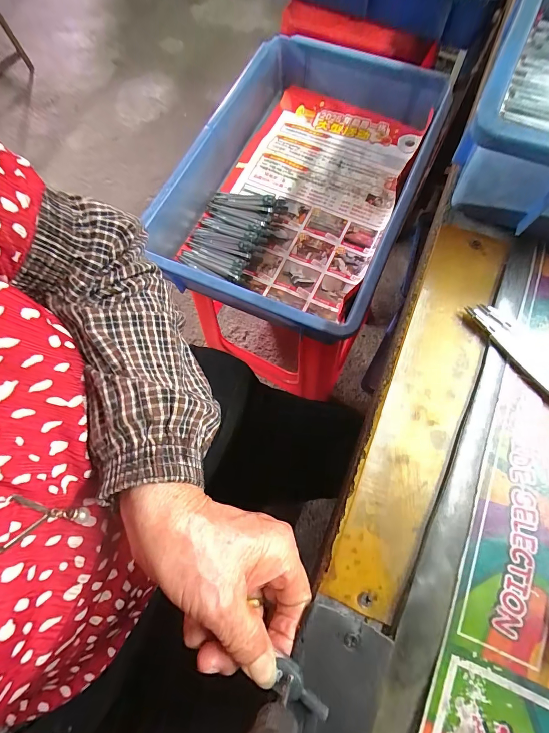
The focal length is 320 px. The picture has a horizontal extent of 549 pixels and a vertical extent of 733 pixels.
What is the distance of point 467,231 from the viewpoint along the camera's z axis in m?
0.266

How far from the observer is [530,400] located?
22.6 cm

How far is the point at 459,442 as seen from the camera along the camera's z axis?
0.218 meters

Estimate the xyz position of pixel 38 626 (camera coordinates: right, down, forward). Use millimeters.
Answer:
(-140, 154, 192)

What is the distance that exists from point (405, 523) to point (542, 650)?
9.4 cm

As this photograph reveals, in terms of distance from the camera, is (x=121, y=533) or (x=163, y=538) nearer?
(x=163, y=538)

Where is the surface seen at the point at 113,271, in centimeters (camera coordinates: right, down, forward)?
(-12.1, -7.1, 24.4)

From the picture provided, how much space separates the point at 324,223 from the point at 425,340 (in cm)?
29.6

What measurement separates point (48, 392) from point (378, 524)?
212 millimetres

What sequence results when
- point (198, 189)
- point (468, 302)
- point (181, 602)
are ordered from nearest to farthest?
point (181, 602) < point (468, 302) < point (198, 189)

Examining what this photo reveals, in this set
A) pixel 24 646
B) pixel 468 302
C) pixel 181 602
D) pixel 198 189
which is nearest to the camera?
pixel 181 602

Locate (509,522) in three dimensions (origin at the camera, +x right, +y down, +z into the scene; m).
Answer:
(0.147, 0.097, 0.203)

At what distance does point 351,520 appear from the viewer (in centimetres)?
20.8

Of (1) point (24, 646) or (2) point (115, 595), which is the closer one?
(1) point (24, 646)

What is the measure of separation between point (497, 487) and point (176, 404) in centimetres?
21.1

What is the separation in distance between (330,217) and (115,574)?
485 mm

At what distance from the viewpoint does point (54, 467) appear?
192mm

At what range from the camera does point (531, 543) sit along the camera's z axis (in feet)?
0.654

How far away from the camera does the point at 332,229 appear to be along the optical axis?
1.524 ft

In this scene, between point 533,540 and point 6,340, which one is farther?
point 533,540

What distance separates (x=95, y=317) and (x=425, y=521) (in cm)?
25.3

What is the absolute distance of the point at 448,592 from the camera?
191mm

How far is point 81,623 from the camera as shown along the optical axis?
22.8 centimetres
